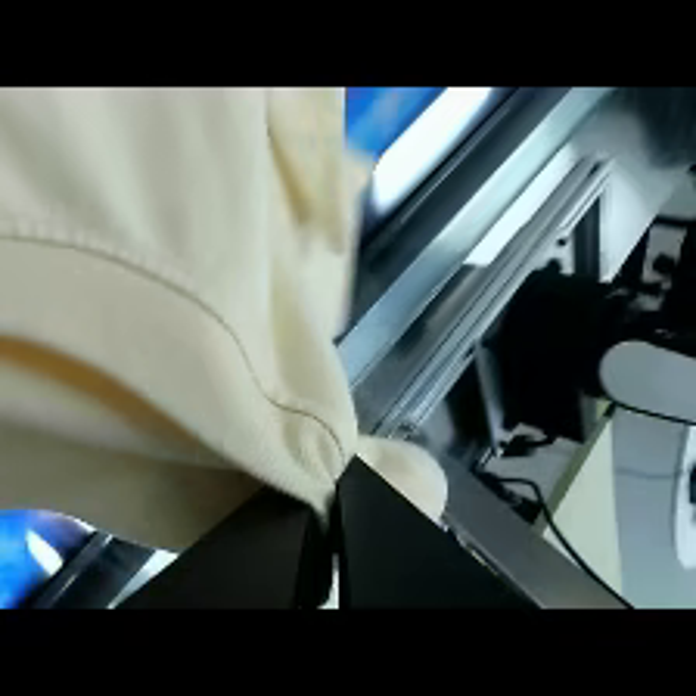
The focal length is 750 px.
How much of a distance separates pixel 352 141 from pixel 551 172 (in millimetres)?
253

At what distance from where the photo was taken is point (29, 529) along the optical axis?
13.61 inches

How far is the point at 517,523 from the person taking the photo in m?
0.471

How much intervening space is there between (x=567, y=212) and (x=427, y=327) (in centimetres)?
18.4

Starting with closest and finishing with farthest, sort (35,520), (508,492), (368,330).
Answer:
(35,520), (368,330), (508,492)

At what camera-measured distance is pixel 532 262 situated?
0.609 meters

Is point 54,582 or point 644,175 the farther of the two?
point 644,175

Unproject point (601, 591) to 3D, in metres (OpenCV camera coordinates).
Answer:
(0.160, 0.134, 0.431)

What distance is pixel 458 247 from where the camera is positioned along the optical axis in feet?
1.773

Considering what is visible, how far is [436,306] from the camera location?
550mm

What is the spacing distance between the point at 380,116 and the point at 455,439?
29.1cm

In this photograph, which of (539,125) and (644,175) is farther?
(644,175)

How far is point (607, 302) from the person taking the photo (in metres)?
0.565

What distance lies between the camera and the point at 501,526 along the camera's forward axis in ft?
1.534

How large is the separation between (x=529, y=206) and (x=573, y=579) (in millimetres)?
301

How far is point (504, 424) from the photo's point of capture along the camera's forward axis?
671 mm

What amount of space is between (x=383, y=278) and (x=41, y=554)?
0.864ft

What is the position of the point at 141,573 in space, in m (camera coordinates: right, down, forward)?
(-0.100, 0.116, 0.406)

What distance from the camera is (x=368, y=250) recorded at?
47.0cm

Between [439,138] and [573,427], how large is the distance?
287 millimetres

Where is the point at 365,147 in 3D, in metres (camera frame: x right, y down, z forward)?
(0.023, -0.122, 0.429)

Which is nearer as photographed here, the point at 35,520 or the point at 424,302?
the point at 35,520

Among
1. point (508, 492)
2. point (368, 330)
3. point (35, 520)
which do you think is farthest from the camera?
point (508, 492)
